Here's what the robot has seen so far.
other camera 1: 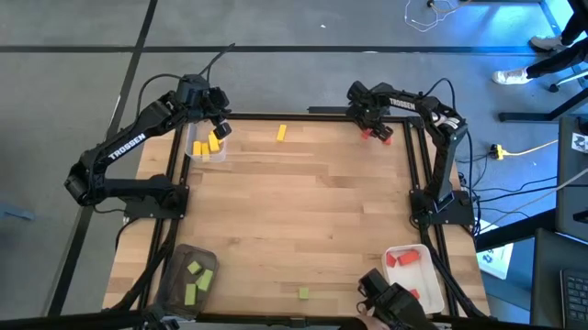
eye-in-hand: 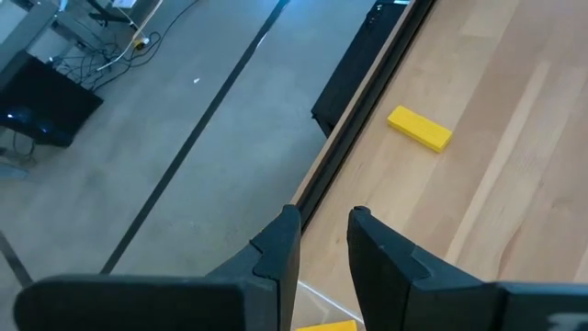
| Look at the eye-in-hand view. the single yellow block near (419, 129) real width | 30 mm |
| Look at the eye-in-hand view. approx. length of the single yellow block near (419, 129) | 75 mm |
